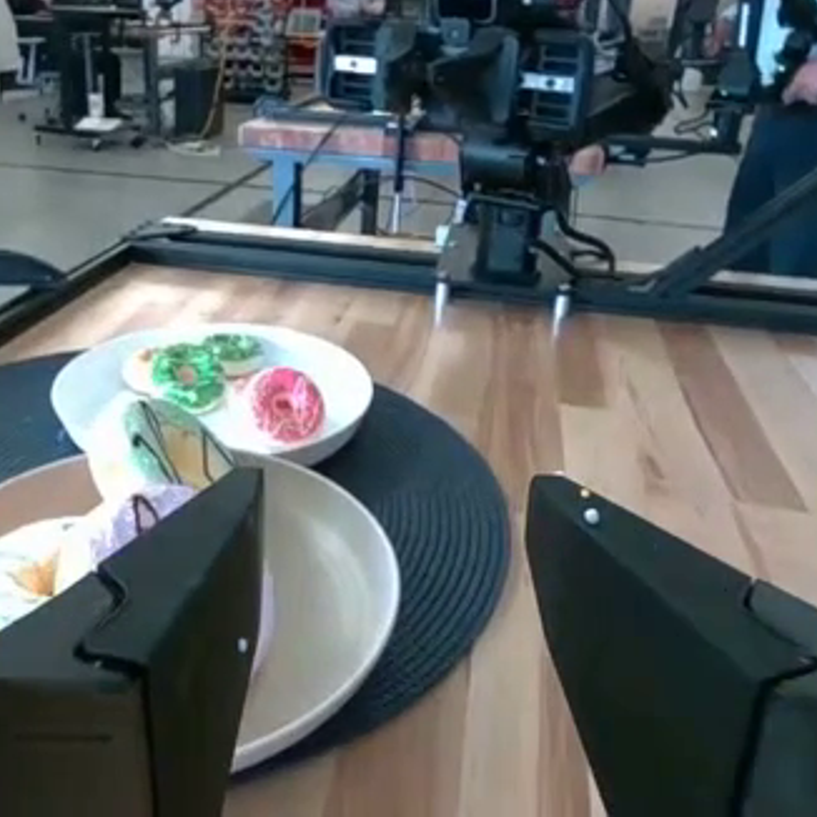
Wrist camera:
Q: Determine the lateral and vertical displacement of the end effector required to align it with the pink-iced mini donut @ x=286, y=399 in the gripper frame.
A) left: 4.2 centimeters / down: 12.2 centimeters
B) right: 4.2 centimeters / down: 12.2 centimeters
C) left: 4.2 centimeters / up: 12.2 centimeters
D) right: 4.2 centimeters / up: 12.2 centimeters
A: A) left: 4.2 centimeters / down: 12.2 centimeters
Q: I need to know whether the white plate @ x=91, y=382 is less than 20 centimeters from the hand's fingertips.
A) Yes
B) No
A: B) No
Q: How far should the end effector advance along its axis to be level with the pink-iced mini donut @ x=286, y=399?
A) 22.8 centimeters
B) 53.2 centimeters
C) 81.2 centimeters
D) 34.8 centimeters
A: D) 34.8 centimeters
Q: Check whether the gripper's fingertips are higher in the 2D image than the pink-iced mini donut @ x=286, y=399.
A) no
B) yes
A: A) no
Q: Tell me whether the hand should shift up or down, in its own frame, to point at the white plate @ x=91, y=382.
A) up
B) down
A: B) down
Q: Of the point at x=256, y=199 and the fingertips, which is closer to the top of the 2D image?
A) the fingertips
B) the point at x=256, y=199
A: B) the point at x=256, y=199
